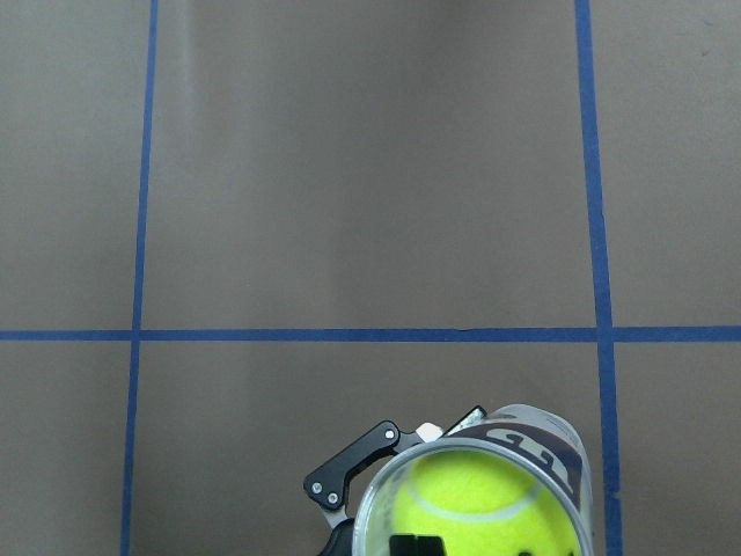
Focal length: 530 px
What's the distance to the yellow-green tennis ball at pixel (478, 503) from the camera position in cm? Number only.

19.4

